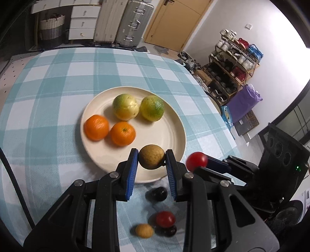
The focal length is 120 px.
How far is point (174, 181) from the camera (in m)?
0.076
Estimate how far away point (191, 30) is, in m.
1.805
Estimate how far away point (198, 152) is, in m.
0.149
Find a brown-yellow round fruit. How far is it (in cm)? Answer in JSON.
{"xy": [151, 156], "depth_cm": 11.3}
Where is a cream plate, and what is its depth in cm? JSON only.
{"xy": [170, 135], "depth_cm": 25.0}
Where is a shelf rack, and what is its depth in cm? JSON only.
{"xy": [232, 63], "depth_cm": 123.8}
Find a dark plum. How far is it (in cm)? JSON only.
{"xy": [157, 194], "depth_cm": 15.6}
